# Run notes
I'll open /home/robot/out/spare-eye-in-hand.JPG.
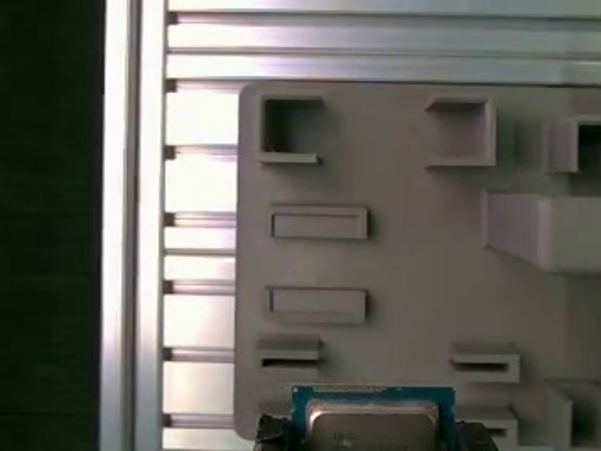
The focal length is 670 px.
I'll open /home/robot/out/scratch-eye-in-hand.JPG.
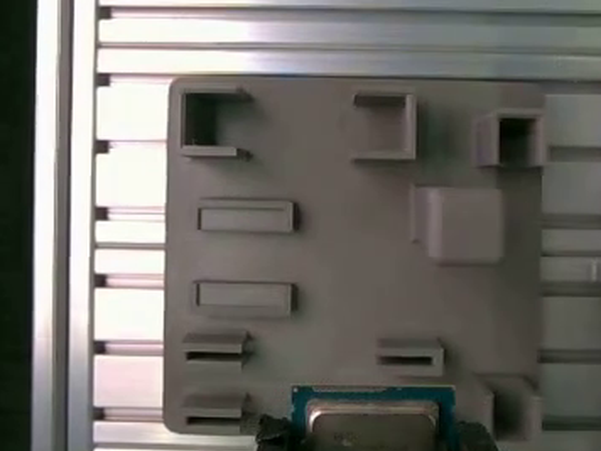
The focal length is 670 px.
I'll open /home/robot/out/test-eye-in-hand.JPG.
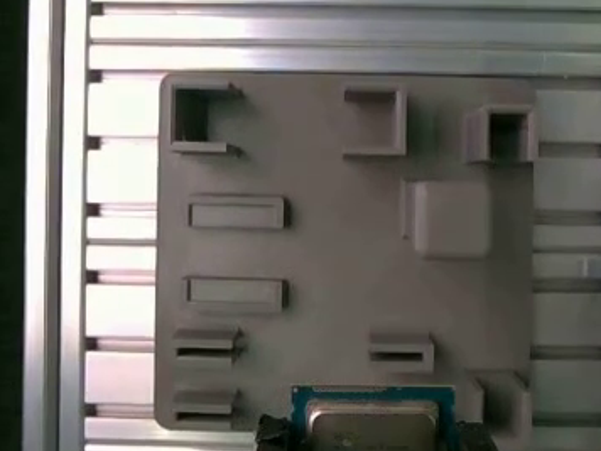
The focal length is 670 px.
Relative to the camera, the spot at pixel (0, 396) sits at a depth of 1.301 m.
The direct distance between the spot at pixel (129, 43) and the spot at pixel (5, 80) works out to 0.996 m.
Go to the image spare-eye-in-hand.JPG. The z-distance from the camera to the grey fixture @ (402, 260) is 0.387 m.
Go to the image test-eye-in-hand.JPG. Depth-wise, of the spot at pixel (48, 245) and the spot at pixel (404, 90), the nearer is the spot at pixel (404, 90).
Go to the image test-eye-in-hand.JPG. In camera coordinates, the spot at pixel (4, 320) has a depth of 1.293 m.
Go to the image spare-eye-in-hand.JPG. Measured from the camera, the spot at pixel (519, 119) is 0.378 m away.
